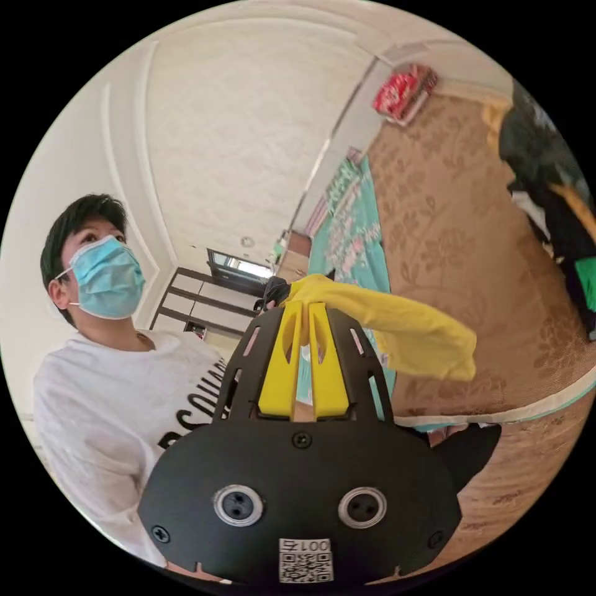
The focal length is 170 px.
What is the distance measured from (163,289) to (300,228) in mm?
3782

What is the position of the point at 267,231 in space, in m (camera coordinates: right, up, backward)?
(-0.575, 1.237, -2.804)

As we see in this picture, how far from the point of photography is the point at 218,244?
320.0 centimetres

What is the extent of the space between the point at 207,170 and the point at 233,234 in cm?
128.8

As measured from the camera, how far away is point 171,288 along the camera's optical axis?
150.74 inches

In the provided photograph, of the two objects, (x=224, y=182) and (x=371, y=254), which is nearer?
(x=371, y=254)

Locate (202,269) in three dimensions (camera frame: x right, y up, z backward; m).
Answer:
(-2.530, 0.901, -4.055)

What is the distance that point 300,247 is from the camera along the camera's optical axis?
2.64 m

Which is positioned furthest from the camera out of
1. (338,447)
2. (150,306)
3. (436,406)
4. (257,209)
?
(150,306)

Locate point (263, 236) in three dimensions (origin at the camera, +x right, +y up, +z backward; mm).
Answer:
(-661, 1193, -2913)

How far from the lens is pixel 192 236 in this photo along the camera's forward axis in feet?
9.92

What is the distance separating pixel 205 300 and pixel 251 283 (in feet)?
4.17

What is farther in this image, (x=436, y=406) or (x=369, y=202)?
(x=369, y=202)

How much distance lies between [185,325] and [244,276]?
1.93 meters

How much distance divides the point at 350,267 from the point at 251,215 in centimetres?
204.8

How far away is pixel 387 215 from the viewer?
0.92 m

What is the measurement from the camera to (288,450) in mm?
42

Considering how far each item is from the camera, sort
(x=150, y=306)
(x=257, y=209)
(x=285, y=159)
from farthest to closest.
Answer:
(x=150, y=306) > (x=257, y=209) > (x=285, y=159)

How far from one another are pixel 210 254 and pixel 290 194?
2.38m

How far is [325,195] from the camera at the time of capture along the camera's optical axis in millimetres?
1924

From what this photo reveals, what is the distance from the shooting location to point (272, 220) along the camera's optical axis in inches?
100.96

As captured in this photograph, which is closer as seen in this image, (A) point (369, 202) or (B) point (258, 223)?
(A) point (369, 202)

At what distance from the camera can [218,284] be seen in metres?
4.29
